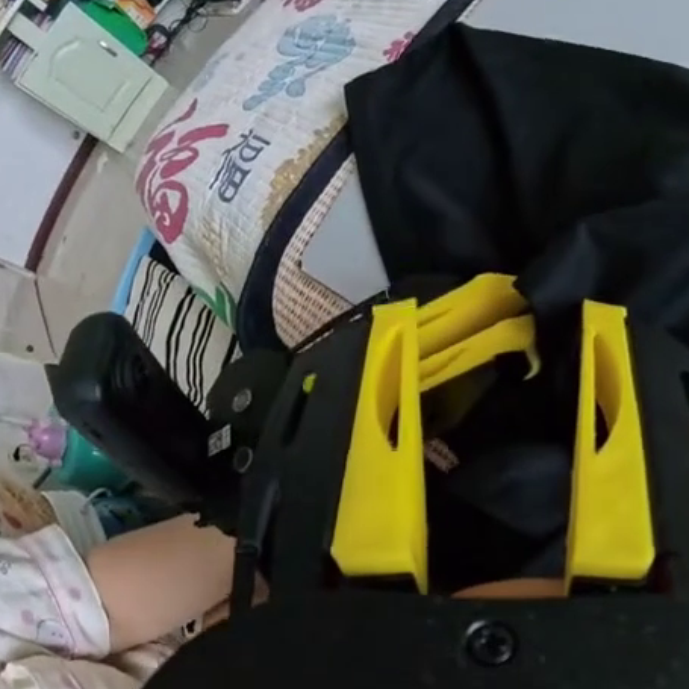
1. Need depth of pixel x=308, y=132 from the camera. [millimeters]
561 millimeters
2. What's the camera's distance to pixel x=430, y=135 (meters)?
0.415 meters
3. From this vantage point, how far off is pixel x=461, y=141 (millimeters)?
392 millimeters
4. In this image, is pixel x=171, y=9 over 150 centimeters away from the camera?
Yep
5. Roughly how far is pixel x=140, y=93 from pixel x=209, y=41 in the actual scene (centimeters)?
56.5 centimeters
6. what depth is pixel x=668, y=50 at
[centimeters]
28.1 centimeters
